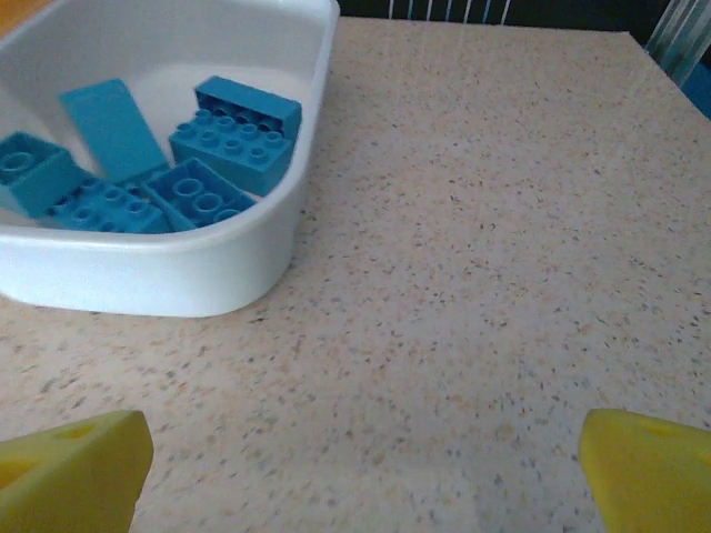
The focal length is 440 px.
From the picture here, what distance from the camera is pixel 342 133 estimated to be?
29.2cm

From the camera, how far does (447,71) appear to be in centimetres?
35.5

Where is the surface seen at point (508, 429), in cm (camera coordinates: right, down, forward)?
(6.0, 6.3, 17.2)

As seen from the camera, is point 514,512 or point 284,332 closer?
point 514,512

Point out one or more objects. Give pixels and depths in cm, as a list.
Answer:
- white tray (168, 278): 15.6 cm
- blue bricks (232, 133): 24.9 cm

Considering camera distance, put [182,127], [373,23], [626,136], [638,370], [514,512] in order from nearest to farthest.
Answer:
1. [514,512]
2. [638,370]
3. [182,127]
4. [626,136]
5. [373,23]

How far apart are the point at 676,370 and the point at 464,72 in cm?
26.9

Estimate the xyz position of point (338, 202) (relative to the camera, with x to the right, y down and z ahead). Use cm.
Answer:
(-1.1, -3.9, 24.9)

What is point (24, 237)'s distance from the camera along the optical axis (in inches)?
5.32

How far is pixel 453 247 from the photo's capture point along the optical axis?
0.761 ft

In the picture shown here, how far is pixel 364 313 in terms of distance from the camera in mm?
202

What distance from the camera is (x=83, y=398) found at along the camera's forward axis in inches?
6.71

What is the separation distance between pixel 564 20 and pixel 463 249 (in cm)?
34.0

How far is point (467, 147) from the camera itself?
29.0 cm

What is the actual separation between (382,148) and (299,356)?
0.16 metres

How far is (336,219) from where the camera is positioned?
24.1cm

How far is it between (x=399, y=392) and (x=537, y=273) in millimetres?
100
